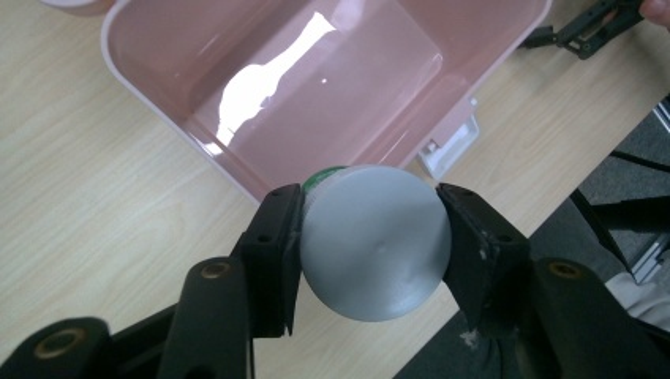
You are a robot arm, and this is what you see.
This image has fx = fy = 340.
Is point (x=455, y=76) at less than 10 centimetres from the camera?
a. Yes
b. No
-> b.
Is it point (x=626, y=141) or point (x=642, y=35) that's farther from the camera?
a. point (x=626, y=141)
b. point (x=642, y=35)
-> a.
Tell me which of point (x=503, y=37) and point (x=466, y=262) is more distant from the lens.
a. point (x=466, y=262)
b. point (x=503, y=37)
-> b.
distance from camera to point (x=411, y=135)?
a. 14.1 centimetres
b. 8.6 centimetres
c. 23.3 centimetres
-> c.
